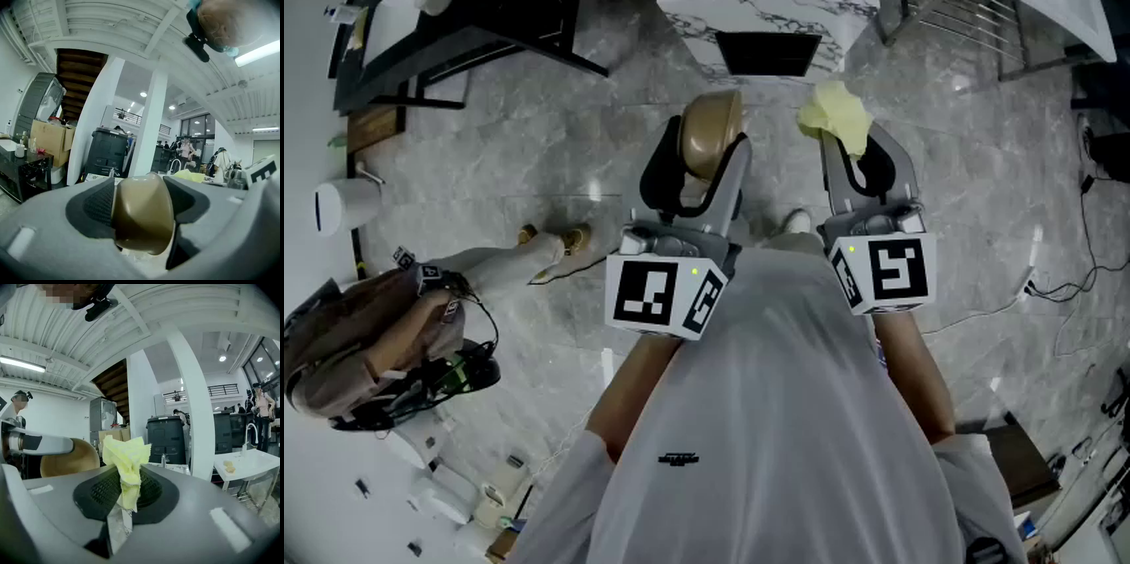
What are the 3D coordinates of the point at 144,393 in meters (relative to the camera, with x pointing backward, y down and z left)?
(-1.826, -0.708, -0.116)

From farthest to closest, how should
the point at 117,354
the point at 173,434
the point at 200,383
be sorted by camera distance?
1. the point at 117,354
2. the point at 173,434
3. the point at 200,383

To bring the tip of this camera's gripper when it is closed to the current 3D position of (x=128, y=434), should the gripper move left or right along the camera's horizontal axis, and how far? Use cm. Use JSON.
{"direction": "left", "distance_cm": 16.4}

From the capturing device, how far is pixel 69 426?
254.6cm

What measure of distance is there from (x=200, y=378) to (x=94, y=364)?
223.7 centimetres

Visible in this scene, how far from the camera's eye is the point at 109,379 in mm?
2211

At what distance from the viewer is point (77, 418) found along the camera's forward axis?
2.882 metres

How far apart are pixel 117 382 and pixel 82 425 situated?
2.384 m

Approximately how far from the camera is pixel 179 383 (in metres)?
5.426

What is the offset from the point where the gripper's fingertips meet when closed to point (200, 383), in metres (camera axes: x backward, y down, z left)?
(-0.594, -0.454, -0.644)

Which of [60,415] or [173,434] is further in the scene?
[60,415]

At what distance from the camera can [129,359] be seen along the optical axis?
1394mm

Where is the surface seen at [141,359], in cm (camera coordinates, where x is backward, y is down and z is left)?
(-199.7, -183.0, -8.3)

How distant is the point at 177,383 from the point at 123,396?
4811 mm

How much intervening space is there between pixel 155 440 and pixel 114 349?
189.7cm

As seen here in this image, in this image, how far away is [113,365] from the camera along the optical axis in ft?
6.068

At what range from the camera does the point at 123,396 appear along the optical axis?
2594 mm

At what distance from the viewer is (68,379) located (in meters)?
1.890

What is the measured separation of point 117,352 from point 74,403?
282.9cm

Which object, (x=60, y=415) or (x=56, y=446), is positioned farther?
(x=60, y=415)

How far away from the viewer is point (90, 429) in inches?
74.49

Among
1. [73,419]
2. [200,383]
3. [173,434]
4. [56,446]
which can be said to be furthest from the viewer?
[73,419]

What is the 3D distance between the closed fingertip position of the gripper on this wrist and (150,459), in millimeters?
1262

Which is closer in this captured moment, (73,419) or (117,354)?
(117,354)

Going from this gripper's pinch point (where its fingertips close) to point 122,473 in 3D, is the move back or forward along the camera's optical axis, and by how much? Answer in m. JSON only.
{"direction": "back", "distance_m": 0.021}

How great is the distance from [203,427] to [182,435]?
1.570ft

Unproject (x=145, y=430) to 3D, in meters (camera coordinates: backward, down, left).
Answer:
(-1.648, 0.126, -0.116)
